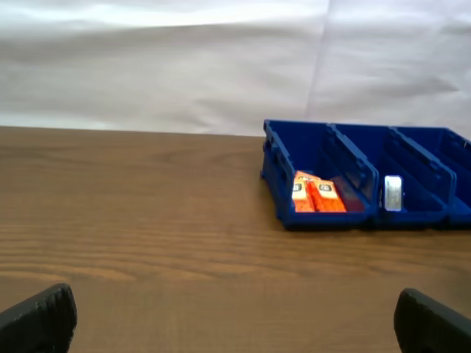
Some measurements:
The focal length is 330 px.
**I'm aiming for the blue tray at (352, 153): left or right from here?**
Right.

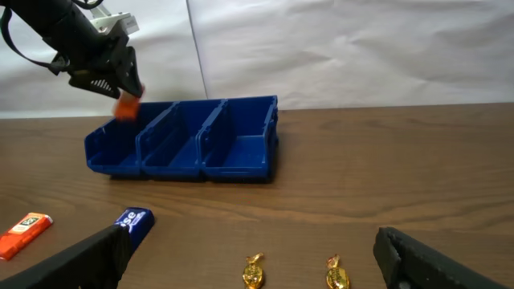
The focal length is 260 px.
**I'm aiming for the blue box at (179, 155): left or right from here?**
Left.

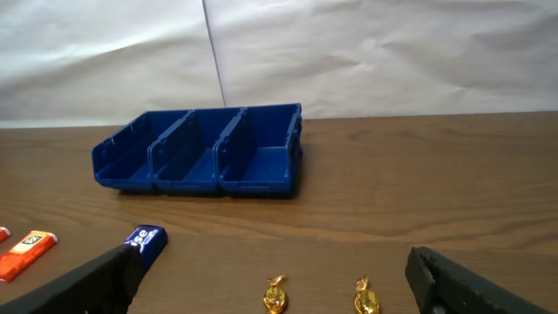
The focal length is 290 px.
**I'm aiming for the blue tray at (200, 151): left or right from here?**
Left.

